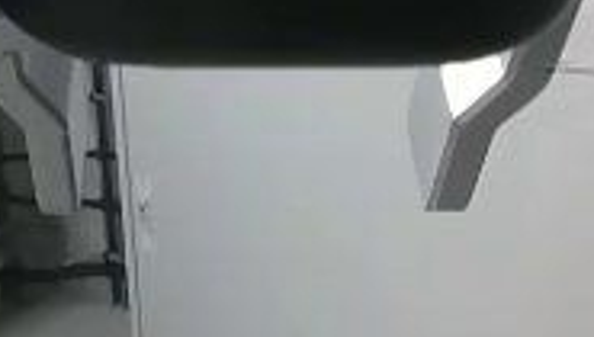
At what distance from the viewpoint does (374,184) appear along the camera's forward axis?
1467mm

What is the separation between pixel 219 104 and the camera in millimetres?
1548

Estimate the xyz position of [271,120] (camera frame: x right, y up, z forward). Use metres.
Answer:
(-0.040, 0.075, 1.515)

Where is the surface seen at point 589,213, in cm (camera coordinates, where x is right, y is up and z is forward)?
(37.7, -5.8, 133.2)

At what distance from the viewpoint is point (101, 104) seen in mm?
1888

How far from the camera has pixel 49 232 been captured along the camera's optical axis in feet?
6.79

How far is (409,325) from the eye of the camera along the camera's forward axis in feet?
4.99

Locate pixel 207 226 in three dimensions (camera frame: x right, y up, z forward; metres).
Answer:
(-0.151, -0.098, 1.643)

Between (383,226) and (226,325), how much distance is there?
37.5cm

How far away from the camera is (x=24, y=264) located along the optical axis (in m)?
2.06

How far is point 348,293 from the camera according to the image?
155.4cm

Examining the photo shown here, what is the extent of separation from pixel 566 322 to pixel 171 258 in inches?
25.95

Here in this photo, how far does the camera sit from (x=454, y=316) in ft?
4.85

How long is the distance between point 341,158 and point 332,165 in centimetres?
2.1

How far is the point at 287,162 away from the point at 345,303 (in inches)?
9.53

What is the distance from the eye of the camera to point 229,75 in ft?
4.99

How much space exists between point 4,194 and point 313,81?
845mm

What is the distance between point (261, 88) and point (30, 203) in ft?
2.50
